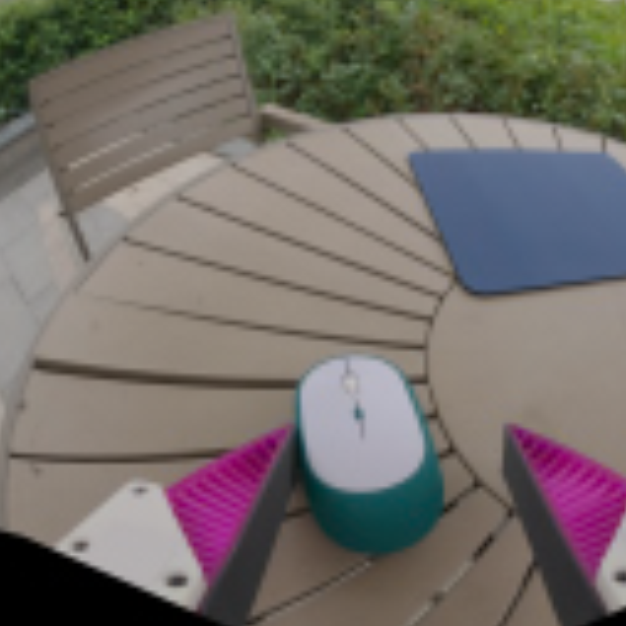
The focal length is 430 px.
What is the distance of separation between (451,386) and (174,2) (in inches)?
134.69

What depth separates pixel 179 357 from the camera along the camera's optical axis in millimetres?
257

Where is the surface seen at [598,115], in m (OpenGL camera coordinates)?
(0.953, 0.671, -1.121)

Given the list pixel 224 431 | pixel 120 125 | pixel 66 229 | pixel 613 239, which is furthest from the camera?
pixel 120 125

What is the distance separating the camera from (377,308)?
0.895 feet

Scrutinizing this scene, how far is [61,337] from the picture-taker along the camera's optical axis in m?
0.273

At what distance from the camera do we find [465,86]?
1.462m

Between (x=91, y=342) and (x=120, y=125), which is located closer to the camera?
(x=91, y=342)

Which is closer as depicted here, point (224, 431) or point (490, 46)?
point (224, 431)

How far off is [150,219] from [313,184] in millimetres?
154

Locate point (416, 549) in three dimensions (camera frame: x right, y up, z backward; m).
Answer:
(0.040, -0.107, -0.168)

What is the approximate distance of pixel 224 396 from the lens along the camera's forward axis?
0.771 feet

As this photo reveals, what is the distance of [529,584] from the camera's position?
14.6cm

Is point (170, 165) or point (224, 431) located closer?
point (224, 431)

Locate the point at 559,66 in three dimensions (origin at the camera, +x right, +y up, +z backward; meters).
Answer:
(0.842, 0.878, -1.165)

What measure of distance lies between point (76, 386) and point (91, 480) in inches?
2.66

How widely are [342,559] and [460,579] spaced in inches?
2.07

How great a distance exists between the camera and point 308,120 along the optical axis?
0.801 m

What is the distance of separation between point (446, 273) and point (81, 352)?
0.260 meters

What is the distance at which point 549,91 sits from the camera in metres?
1.234

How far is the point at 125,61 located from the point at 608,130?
4.819ft

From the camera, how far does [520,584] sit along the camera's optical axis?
0.486 feet

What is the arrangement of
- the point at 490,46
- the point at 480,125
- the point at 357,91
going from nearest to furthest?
the point at 480,125, the point at 490,46, the point at 357,91
